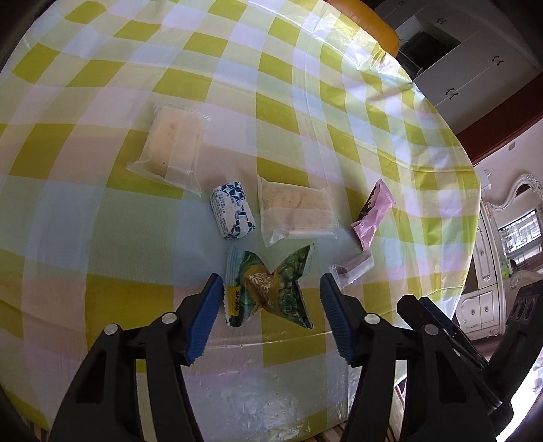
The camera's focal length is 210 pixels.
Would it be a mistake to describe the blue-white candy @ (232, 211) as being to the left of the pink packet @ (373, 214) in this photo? no
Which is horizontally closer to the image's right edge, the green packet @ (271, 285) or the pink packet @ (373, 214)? the pink packet
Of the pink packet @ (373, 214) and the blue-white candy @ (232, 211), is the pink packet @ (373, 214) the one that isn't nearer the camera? yes
